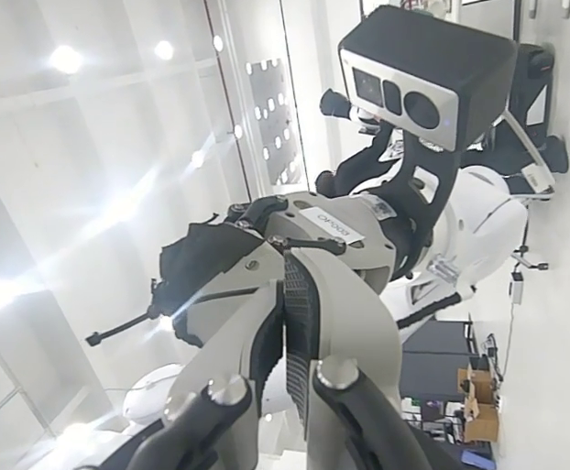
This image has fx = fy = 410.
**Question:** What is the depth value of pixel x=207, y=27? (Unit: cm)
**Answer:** Maybe 670.0 cm.

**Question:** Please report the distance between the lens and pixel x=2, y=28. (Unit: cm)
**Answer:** Roughly 424.6 cm from the viewpoint.

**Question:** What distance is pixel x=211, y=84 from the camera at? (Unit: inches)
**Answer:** 261.9 in, roughly.

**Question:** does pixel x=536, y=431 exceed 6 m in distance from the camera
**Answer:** No.

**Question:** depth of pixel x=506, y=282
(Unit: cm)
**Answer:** About 368.9 cm.

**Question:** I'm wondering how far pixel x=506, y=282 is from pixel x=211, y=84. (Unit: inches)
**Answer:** About 202.7 in apart.

